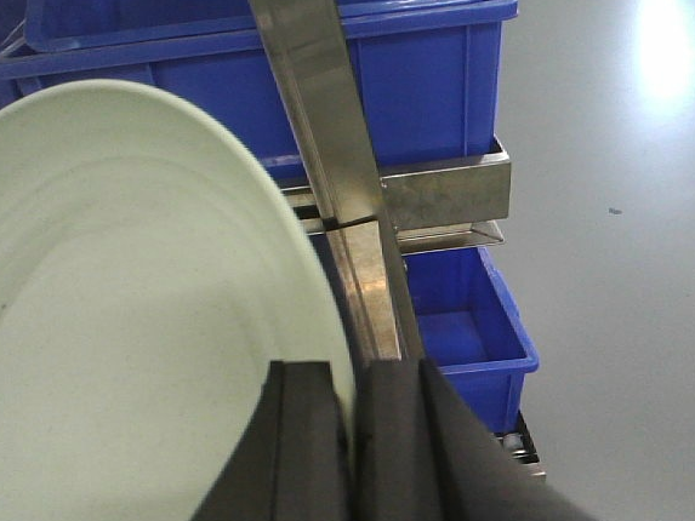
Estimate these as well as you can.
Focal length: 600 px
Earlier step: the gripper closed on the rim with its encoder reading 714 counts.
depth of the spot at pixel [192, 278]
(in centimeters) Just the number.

15.5

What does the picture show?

A gripper holds a pale, round plate-like object in front of a metal rack with blue bins.

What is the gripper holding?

The gripper is holding a pale green, plate-like object by its edge.

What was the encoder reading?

714 counts

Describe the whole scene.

A pale green, plate-like object fills much of the left side, with dark gripper fingers at its edge. Behind it is a shiny metal frame with blue plastic bins on it and another blue bin lower down. A plain grey floor with a bright reflection covers the right side.

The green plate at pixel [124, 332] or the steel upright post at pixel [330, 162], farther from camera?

steel upright post

